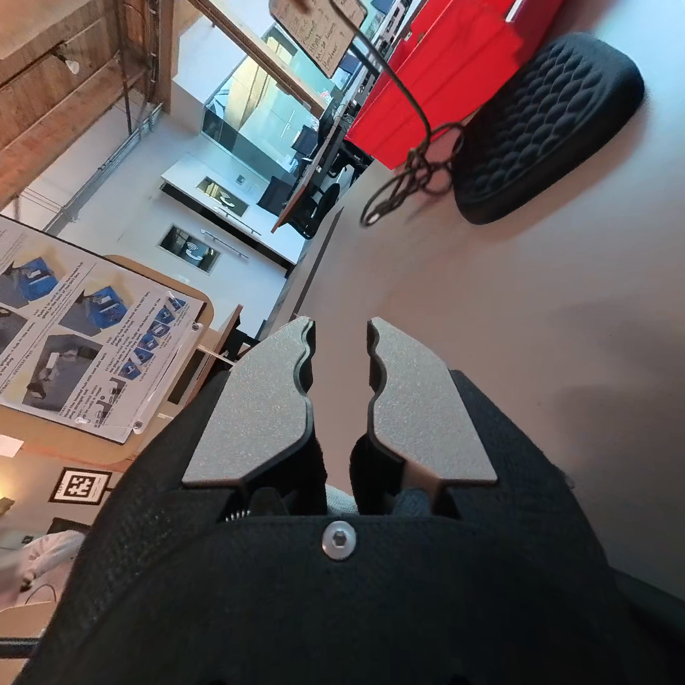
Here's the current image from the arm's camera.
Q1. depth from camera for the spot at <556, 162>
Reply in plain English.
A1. The distance between the lens and the spot at <556, 162> is 19.2 cm.

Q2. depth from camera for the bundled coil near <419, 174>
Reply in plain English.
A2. The bundled coil near <419, 174> has a depth from the camera of 41.9 cm.

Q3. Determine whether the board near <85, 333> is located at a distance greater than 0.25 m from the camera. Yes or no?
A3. Yes

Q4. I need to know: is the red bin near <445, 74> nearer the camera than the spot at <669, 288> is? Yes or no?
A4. No

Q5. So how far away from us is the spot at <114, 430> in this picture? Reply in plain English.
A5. The z-distance from the camera to the spot at <114, 430> is 48.1 cm.

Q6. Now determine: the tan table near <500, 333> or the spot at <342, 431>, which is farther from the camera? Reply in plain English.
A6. Measured from the camera, the farther of the tan table near <500, 333> and the spot at <342, 431> is the spot at <342, 431>.

